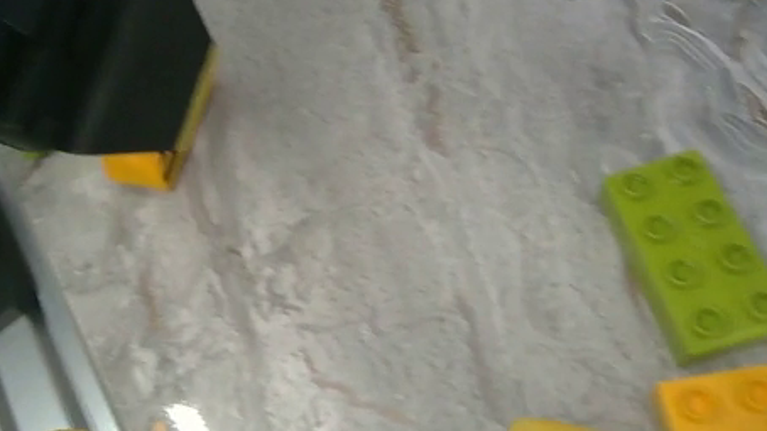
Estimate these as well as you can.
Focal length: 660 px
Of right or left, which half of the picture contains the small green brick @ x=708, y=284? Return JSON.
Answer:
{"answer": "right"}
To tow the small green brick @ x=708, y=284 further from the centre of the photo, which side of it should the rope be tied to, left or right? Return JSON.
Answer:
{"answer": "right"}
